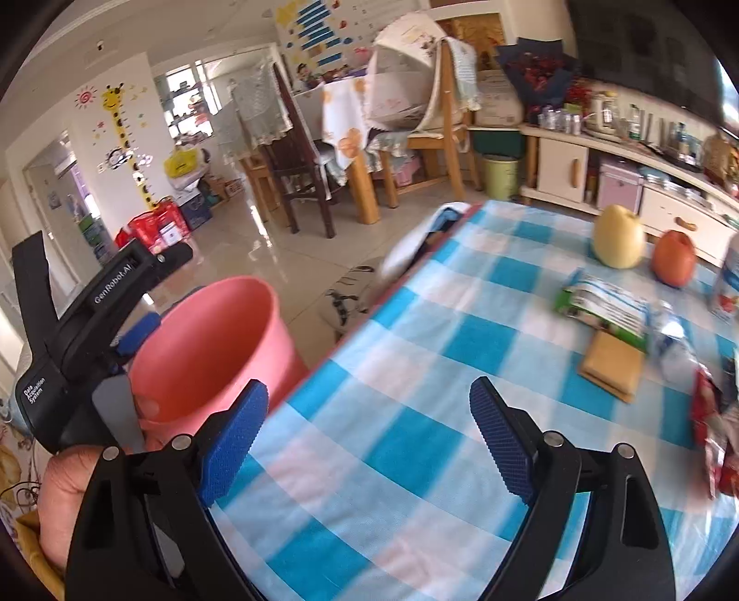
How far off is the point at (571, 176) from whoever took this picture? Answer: That's 99.2 centimeters.
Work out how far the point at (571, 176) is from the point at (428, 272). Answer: roughly 124.2 centimeters
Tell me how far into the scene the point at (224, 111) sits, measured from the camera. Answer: About 122.7 centimeters from the camera.
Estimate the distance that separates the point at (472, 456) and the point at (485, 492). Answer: I get 2.9 centimeters.
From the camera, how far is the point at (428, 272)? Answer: About 32.1 centimeters.
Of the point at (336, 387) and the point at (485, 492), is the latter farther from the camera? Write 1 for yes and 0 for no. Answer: 0
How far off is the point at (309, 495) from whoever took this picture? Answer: About 17.1 centimeters.
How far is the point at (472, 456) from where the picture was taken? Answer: Maybe 17.0 centimeters.
